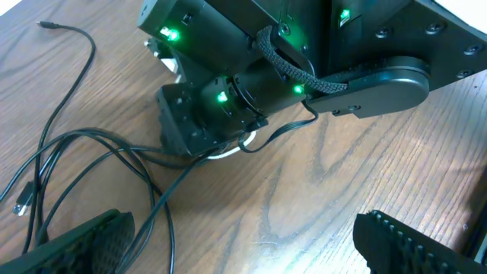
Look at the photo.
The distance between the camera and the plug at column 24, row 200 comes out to 30.1 cm.
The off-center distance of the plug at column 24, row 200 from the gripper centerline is 27.1 cm to the left.
